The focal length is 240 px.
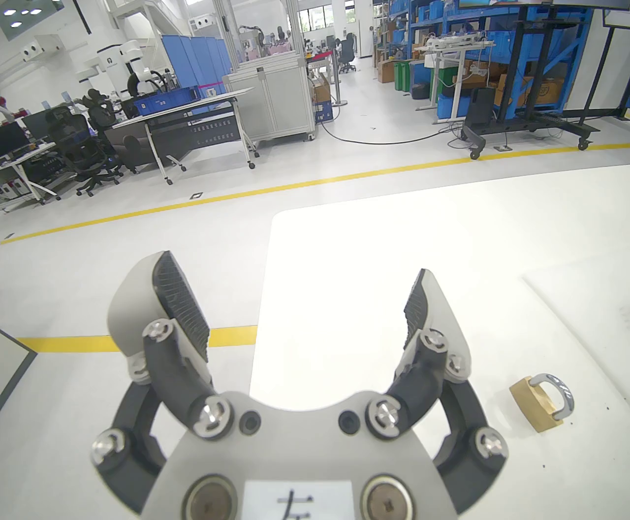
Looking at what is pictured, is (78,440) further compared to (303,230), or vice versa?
(78,440)

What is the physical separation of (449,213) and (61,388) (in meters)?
1.822

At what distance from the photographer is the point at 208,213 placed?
2.061m

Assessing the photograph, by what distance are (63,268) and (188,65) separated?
573.8 centimetres

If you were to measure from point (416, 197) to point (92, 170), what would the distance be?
425.6 cm

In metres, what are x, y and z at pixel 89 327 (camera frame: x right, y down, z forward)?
(-1.319, 0.413, 1.358)

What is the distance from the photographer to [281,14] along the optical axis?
2.471m

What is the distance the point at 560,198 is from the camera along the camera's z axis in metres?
0.404

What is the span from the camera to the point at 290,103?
2.786m

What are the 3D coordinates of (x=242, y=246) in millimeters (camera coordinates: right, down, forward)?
(-444, -91, 1647)

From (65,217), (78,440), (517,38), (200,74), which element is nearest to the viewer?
(78,440)

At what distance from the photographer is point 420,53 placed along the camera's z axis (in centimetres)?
373.6

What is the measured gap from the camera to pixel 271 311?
0.345m

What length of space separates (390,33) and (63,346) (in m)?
7.693

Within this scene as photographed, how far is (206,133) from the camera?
8.707 ft

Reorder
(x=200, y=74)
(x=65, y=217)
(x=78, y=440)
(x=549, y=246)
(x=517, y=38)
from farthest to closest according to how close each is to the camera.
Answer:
(x=200, y=74) → (x=65, y=217) → (x=517, y=38) → (x=78, y=440) → (x=549, y=246)

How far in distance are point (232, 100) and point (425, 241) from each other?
278.1 cm

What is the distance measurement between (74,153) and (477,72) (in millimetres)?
4943

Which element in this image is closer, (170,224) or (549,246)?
(549,246)

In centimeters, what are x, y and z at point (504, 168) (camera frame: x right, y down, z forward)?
(153.5, -70.9, 173.3)

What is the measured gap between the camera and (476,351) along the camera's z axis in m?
0.261

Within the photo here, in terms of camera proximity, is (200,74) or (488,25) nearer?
(488,25)

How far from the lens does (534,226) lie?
14.56 inches
